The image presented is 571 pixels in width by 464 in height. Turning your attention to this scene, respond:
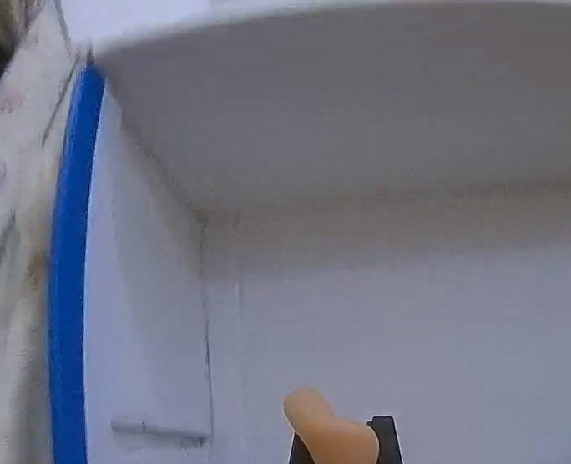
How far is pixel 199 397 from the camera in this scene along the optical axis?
206 mm

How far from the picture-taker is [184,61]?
6.08 inches

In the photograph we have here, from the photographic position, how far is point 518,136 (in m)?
0.19

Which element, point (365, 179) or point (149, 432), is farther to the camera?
point (365, 179)

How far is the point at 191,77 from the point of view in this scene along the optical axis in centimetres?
16.1

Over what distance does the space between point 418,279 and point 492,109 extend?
8.4cm

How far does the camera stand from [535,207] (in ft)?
0.75

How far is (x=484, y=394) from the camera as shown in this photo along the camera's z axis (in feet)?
0.65

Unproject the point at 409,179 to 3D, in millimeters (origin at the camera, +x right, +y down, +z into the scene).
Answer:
(55, -24, 226)

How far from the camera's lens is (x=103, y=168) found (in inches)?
5.86

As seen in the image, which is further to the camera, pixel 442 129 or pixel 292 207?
pixel 292 207

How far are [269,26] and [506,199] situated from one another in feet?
0.49

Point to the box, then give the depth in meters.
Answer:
(500, 313), 0.212 meters

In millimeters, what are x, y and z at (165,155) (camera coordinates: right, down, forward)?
(-48, -31, 201)

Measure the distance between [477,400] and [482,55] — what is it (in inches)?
5.46

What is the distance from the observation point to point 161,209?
0.20 meters

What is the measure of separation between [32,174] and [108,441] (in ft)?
0.60

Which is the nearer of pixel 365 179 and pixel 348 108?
pixel 348 108
